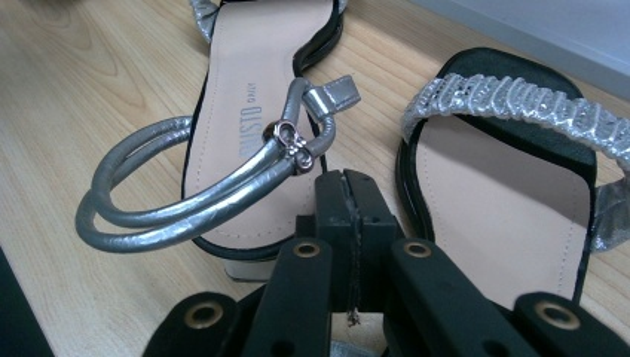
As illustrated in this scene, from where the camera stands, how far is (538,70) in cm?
16.4

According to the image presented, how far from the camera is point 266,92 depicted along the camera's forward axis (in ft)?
0.537

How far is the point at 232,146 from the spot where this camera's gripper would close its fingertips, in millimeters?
56

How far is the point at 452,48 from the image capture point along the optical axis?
206 mm

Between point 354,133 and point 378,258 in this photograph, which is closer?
point 378,258

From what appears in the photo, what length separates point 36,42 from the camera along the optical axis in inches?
9.32

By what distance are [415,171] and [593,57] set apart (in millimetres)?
133

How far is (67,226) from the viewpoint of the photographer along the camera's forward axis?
6.49 inches

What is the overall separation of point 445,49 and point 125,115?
204 millimetres

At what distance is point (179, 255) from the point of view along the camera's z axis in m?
0.154

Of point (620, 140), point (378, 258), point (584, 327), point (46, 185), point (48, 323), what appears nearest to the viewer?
point (584, 327)

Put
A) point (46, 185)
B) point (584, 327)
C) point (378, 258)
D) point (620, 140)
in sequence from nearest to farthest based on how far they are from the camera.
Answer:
point (584, 327)
point (378, 258)
point (620, 140)
point (46, 185)

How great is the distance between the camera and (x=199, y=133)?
146mm

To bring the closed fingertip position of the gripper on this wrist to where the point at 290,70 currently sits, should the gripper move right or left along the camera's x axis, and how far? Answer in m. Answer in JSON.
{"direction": "left", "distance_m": 0.021}

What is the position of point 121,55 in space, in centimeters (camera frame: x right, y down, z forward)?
(-13.4, -8.5, 22.3)

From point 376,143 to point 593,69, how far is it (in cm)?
13.1

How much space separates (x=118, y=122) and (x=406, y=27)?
0.195m

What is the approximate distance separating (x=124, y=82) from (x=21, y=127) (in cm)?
6.6

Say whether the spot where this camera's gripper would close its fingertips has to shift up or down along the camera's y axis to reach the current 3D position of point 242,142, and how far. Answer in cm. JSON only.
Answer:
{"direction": "up", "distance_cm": 2.2}

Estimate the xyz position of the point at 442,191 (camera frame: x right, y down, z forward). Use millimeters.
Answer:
(57, 6, 143)

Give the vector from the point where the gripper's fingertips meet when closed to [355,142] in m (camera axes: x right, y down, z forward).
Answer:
(0.014, -0.026, 0.065)

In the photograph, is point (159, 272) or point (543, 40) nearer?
point (159, 272)

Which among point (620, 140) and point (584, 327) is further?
point (620, 140)

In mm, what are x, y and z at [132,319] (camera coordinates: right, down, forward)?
(-80, 62, 142)

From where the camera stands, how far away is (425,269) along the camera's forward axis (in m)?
0.062

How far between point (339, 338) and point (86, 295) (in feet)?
0.384

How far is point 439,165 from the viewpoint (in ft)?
0.491
